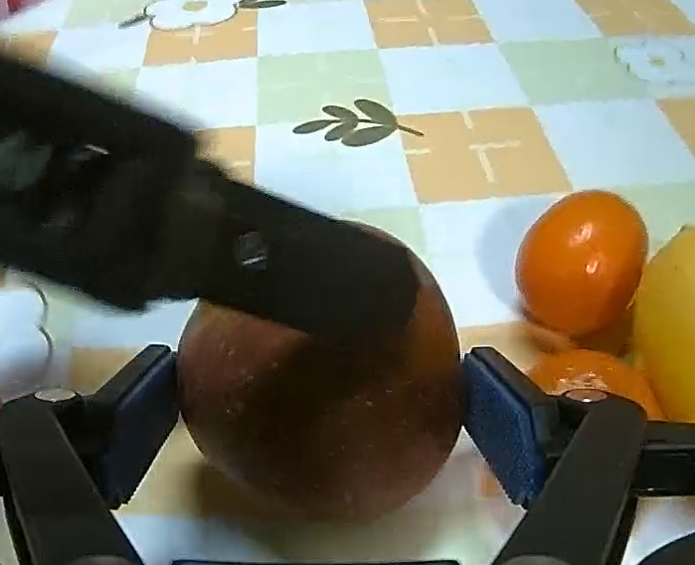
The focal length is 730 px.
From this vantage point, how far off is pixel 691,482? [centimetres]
That's 8.7 cm.
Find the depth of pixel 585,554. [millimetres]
Pixel 585,554 sits about 63 mm away.
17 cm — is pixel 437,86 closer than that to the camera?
No.
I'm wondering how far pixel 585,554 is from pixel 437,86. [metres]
Just about 0.255 m.
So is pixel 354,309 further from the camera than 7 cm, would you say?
Yes.
